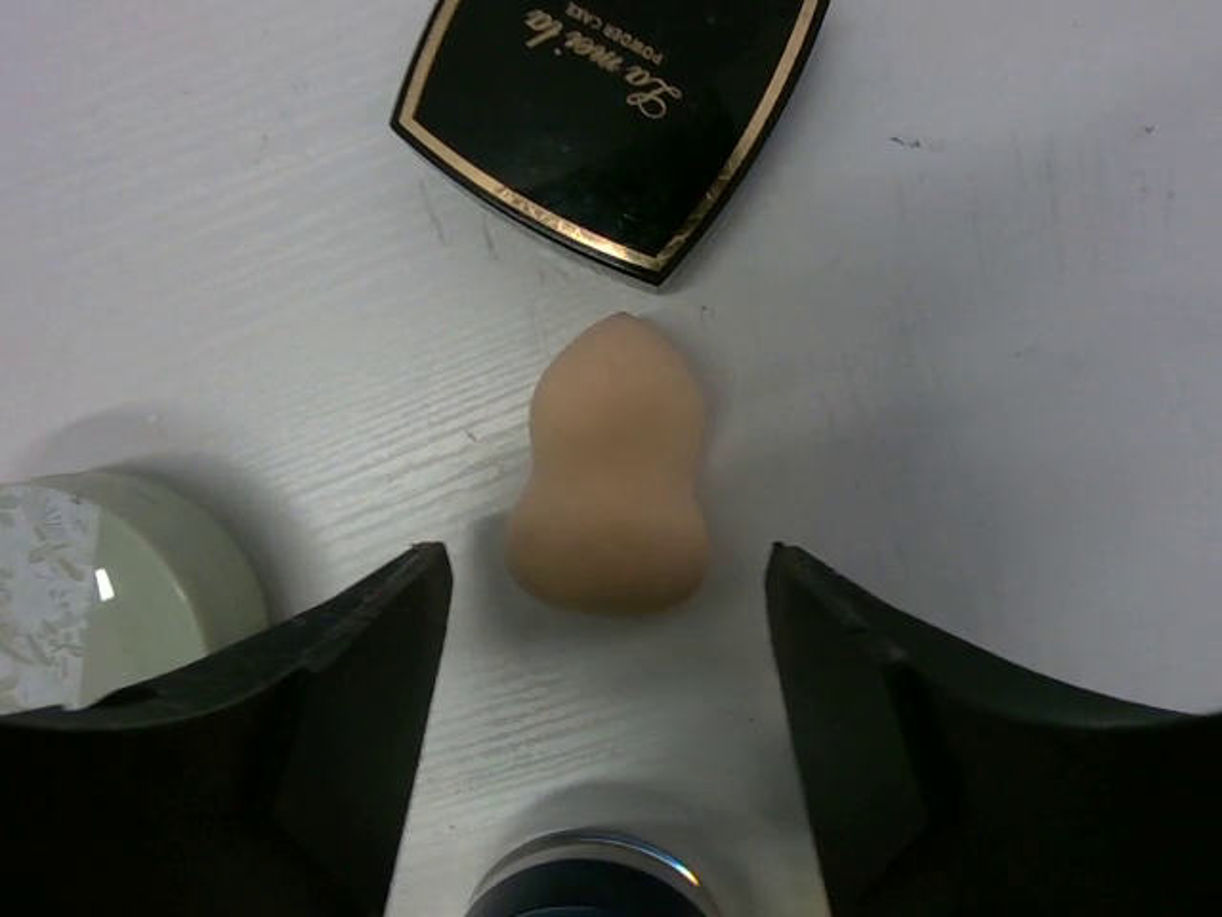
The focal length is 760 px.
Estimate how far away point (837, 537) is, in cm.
15.8
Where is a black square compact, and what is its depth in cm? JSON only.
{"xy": [611, 115], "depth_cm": 13.9}
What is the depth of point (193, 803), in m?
0.06
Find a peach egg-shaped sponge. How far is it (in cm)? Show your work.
Pixel: (611, 493)
Endpoints: (608, 318), (608, 614)
Size in the image = 614 - 318 = 296 px
Physical size: about 5.5 cm
Distance from the camera = focal length * physical size / size in the image = 760 * 5.5 / 296 = 14.1 cm
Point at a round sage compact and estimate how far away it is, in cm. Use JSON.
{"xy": [96, 583], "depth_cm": 14.1}
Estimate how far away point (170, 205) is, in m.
0.16
